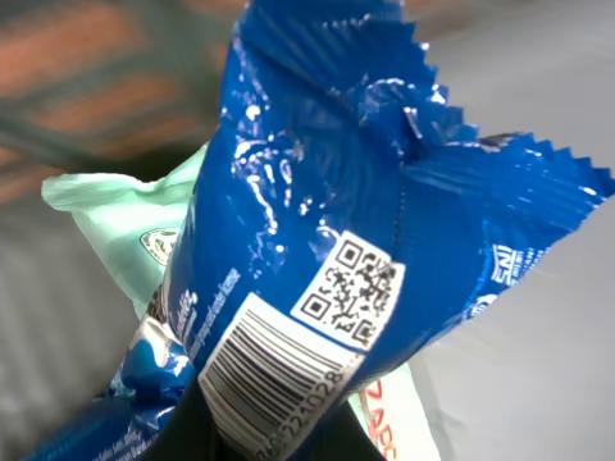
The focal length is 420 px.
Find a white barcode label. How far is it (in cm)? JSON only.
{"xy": [277, 372], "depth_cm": 5.7}
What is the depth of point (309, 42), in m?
0.064
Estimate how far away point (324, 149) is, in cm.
6.0
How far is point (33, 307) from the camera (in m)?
0.143
